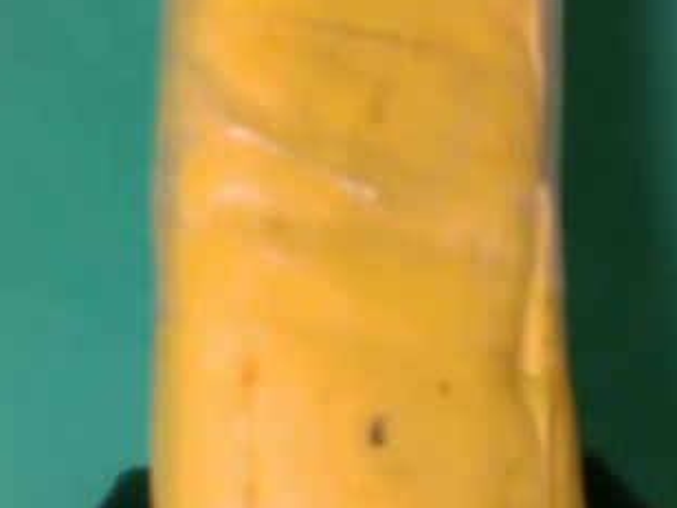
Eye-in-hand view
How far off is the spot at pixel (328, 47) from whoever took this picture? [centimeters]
10.4 centimeters

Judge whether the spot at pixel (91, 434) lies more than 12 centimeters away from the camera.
yes

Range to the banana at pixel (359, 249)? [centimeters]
10.0 centimeters

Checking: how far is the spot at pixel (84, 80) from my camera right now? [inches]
7.2 inches

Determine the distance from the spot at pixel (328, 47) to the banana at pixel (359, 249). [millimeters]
17 millimeters

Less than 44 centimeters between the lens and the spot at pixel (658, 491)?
yes

